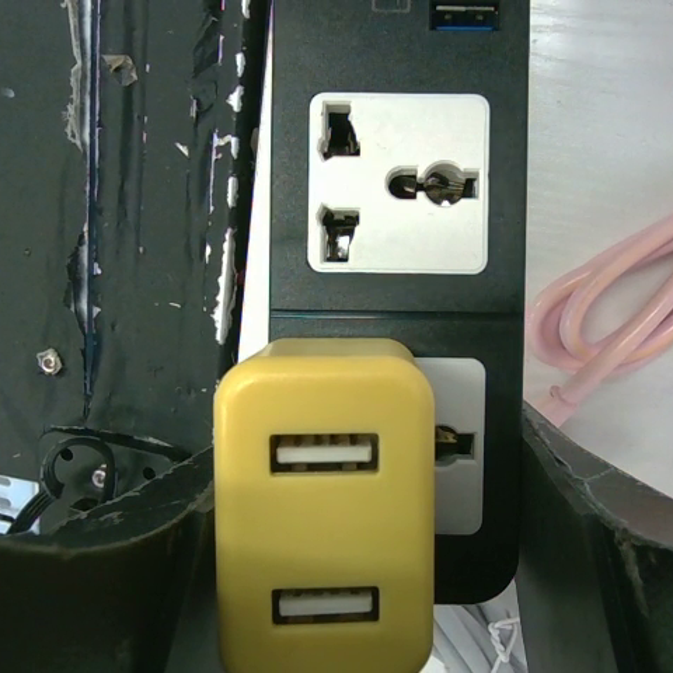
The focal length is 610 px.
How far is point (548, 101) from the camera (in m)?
0.207
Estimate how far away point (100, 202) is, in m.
0.243
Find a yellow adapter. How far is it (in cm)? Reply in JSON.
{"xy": [324, 405], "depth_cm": 6.9}
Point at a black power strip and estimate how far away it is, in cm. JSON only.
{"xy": [411, 49], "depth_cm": 11.2}
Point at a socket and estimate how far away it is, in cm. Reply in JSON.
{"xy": [394, 218], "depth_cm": 11.3}
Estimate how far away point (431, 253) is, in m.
0.113
